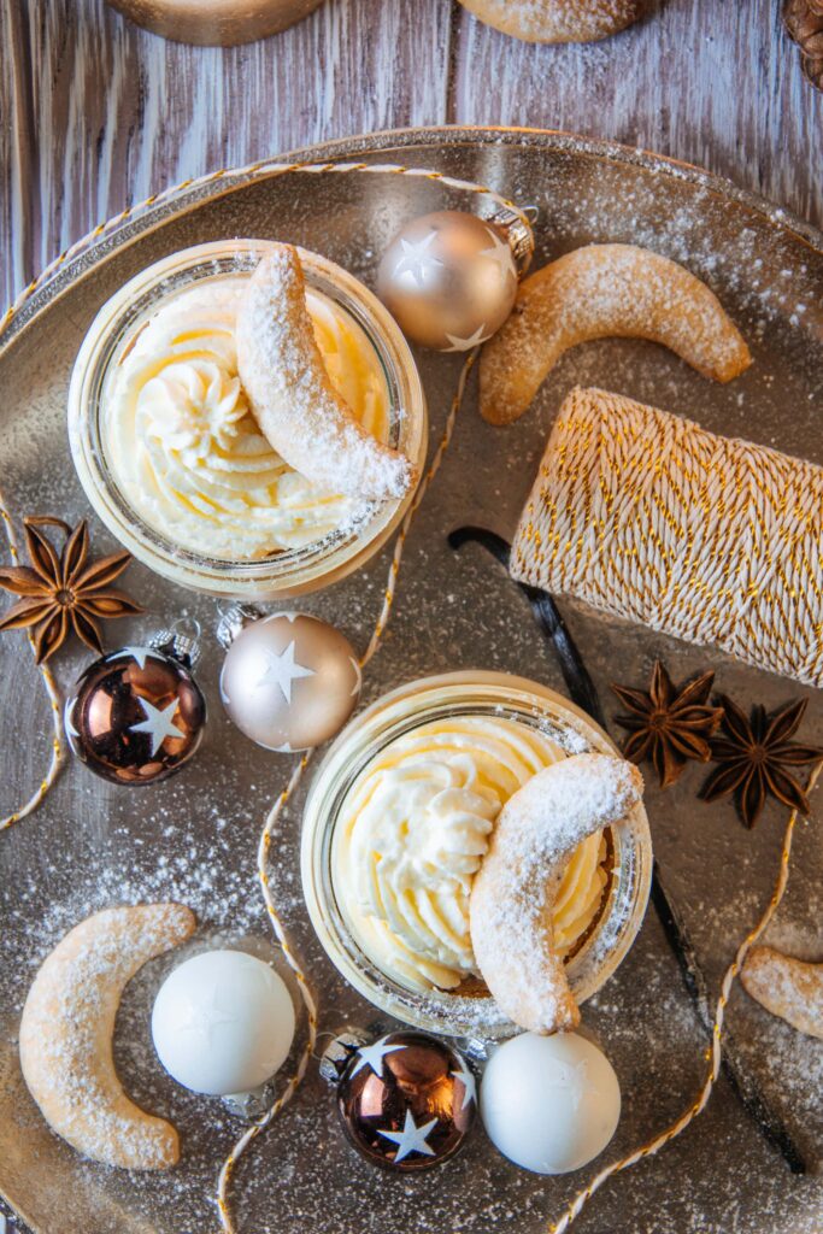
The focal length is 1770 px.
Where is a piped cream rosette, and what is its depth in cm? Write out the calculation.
Pixel: (219, 432)
Edge pixels: (195, 285), (259, 556)
Apparent size = √((259 - 195)² + (556 - 285)²) = 278 px
Physical size ≈ 6.1 cm
Depth = focal length × physical size / apparent size = 1770 × 6.1 / 278 = 38.8 cm
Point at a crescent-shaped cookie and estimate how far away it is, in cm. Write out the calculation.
Pixel: (538, 882)
Edge pixels: (504, 1011), (577, 754)
Apparent size = √((577 - 504)² + (1011 - 754)²) = 267 px
Physical size ≈ 5.5 cm
Depth = focal length × physical size / apparent size = 1770 × 5.5 / 267 = 36.5 cm
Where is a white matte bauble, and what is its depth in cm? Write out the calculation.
Pixel: (222, 1023)
Edge pixels: (197, 1091), (248, 956)
Apparent size = √((248 - 197)² + (1091 - 956)²) = 144 px
Physical size ≈ 3.3 cm
Depth = focal length × physical size / apparent size = 1770 × 3.3 / 144 = 40.6 cm
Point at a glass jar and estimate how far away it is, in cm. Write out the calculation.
Pixel: (348, 775)
Edge pixels: (410, 683), (518, 1029)
Apparent size = √((518 - 410)² + (1029 - 683)²) = 362 px
Physical size ≈ 8.3 cm
Depth = focal length × physical size / apparent size = 1770 × 8.3 / 362 = 40.6 cm
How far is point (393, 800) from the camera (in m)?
0.39
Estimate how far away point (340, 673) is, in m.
0.40
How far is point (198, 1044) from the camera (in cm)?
40.1
